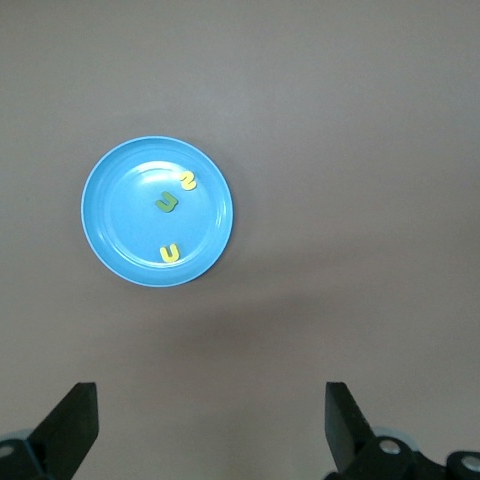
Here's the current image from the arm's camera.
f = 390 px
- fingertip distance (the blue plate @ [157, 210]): 38.7 cm.
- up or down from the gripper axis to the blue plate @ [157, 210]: Up.
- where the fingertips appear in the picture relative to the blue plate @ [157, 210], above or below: Below.
